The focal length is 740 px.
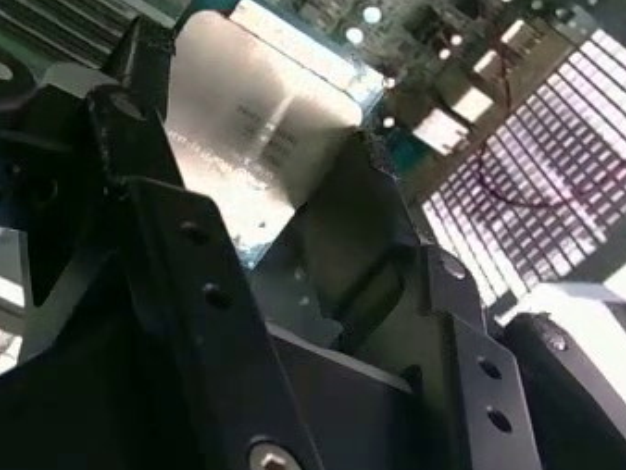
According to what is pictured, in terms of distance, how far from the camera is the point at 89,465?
2.63 inches

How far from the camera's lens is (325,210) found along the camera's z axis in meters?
0.156

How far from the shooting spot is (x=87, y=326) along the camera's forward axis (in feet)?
0.269

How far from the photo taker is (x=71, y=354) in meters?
0.076

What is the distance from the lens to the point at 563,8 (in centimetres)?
34.3

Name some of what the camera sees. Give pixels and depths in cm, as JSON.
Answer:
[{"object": "cpu", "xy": [263, 128], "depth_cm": 15.2}]

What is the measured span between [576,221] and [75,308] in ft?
0.748

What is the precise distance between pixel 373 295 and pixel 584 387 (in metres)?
0.036

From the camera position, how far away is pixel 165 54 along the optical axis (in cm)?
13.5

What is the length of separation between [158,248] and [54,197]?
3.1 cm

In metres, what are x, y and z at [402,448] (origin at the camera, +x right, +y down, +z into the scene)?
(0.010, 0.025, 0.091)

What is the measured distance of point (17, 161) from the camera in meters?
0.100

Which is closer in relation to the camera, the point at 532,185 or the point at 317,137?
the point at 317,137

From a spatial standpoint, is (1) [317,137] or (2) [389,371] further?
(1) [317,137]

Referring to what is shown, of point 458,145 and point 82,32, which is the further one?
point 458,145

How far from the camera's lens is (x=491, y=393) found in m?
0.097

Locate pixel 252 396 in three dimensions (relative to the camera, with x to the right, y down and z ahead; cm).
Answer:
(-0.6, 1.5, 7.2)

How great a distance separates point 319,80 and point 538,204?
0.179 metres
